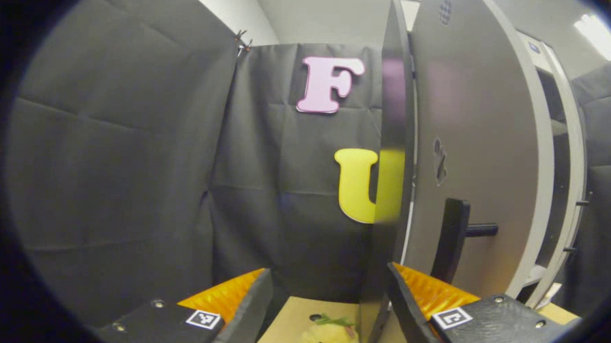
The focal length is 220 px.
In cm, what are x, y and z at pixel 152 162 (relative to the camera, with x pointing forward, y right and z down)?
(63.6, -54.9, -3.0)

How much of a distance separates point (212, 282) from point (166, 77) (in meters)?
1.035

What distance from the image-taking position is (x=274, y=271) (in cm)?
89.7

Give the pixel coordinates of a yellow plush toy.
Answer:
[326,342]

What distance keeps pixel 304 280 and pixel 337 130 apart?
2.593ft

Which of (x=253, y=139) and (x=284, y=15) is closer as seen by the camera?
(x=253, y=139)

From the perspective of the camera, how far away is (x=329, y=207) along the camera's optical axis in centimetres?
89.5

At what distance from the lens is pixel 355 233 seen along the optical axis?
0.860 metres

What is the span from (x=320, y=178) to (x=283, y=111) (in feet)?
1.300

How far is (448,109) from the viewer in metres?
0.224

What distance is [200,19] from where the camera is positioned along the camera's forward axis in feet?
2.295

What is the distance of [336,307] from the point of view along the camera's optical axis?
796mm

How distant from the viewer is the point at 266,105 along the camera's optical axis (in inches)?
39.37

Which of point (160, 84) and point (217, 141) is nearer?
point (160, 84)

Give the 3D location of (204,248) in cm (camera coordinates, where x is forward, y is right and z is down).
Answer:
(84.4, -45.5, 38.7)

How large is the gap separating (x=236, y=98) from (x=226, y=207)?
613mm

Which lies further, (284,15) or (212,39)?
(284,15)

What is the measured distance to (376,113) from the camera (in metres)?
0.915
